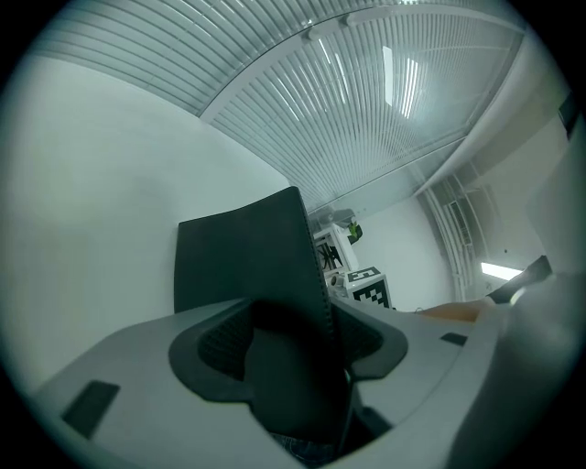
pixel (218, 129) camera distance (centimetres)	32.2
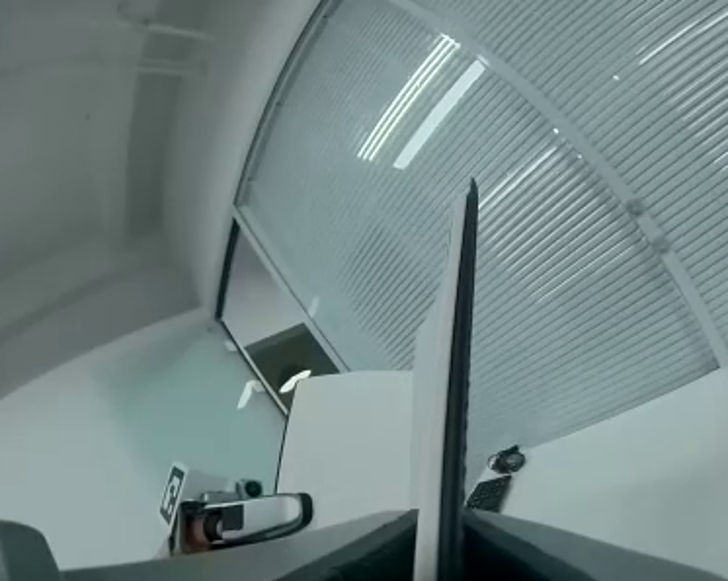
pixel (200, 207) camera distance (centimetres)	215.0
